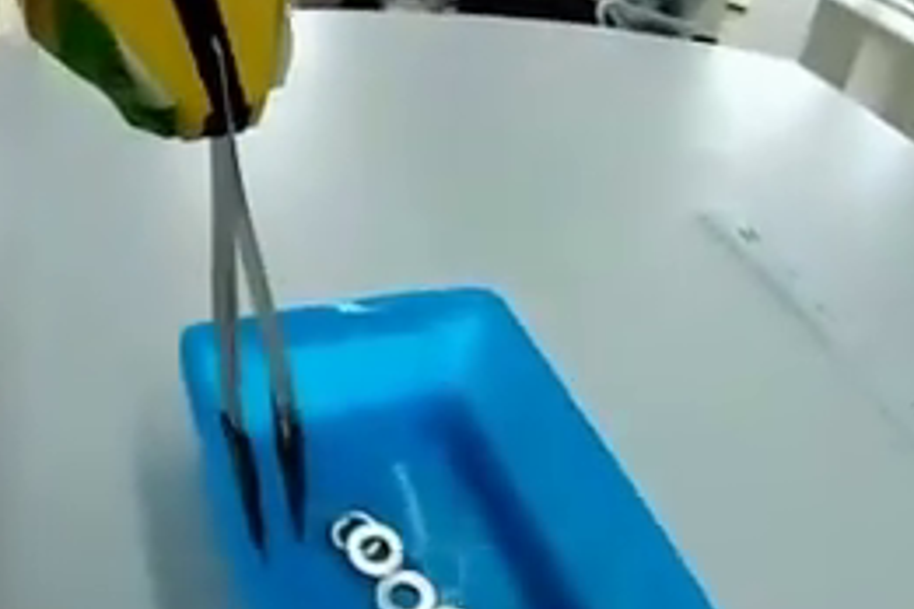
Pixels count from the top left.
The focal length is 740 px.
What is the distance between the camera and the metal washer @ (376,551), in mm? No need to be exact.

252

